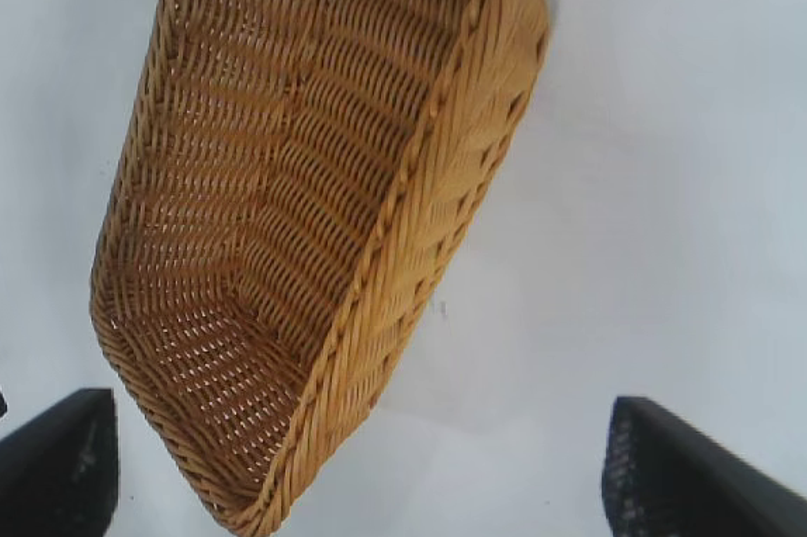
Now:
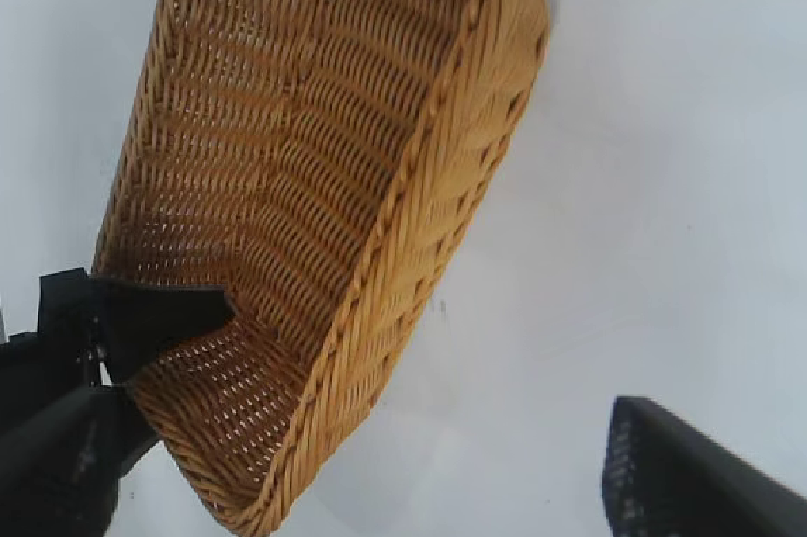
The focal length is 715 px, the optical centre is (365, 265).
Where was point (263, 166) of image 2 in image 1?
[263, 167]
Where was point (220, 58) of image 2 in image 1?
[220, 59]
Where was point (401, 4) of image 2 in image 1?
[401, 6]
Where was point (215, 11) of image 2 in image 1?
[216, 12]
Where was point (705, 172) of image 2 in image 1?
[706, 173]
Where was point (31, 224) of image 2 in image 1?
[31, 226]
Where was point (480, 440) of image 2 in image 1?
[480, 443]
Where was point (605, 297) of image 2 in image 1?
[606, 298]
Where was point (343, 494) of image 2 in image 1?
[343, 496]
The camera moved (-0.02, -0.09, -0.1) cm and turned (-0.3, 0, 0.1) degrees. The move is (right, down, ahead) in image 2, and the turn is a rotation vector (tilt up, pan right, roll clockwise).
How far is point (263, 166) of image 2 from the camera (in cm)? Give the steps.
Match in image 1: (263, 167)
Lens distortion: small
With the camera's turn undone = (263, 167) rotated by (0.3, 0, -0.1) degrees = (263, 163)
Shift in y = 163 − 166 = -3 px, too small to triangulate
Estimated depth ≈ 39.4 cm
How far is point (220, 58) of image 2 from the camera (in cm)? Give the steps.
Match in image 1: (220, 59)
Lens distortion: small
With the camera's turn undone = (220, 59) rotated by (0.3, 0, -0.1) degrees = (219, 55)
Shift in y = 55 − 58 = -3 px, too small to triangulate
Estimated depth ≈ 35.9 cm
